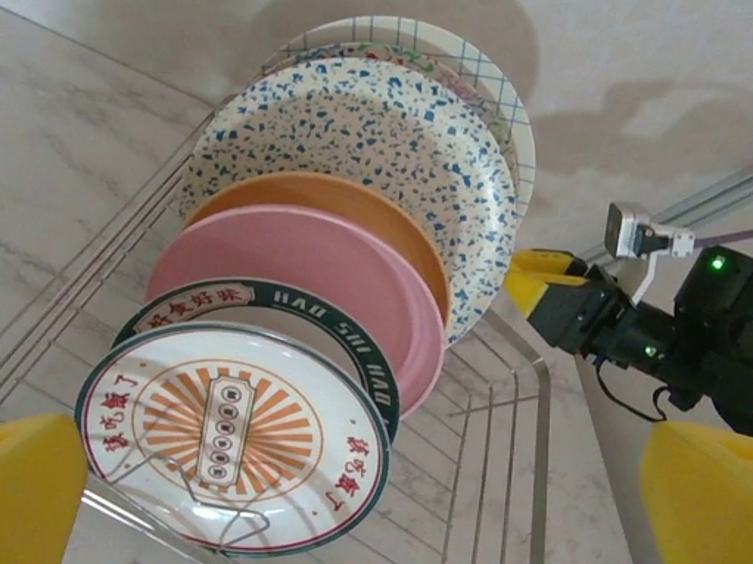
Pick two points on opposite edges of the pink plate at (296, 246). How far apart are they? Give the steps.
True size ≈ 18.0 cm
Edges: (183, 232), (442, 348)
Size in the image = √((442 - 183)² + (348 - 232)²) = 284 px
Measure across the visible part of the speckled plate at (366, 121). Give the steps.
True size ≈ 23.8 cm
Edges: (222, 108), (513, 245)
Size in the image = √((513 - 222)² + (245 - 108)²) = 322 px
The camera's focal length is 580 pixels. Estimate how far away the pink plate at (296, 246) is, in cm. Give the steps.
Depth = focal length · true size / size in the image = 580 · 18.0 / 284 = 36.8 cm
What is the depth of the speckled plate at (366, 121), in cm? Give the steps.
Depth = focal length · true size / size in the image = 580 · 23.8 / 322 = 42.9 cm
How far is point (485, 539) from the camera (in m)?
0.575
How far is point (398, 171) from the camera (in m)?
0.426
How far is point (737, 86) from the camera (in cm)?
62.3
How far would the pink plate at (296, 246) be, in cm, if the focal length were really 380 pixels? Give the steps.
Depth = focal length · true size / size in the image = 380 · 18.0 / 284 = 24.1 cm
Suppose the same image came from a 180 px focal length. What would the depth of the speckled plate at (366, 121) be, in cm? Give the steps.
Depth = focal length · true size / size in the image = 180 · 23.8 / 322 = 13.3 cm
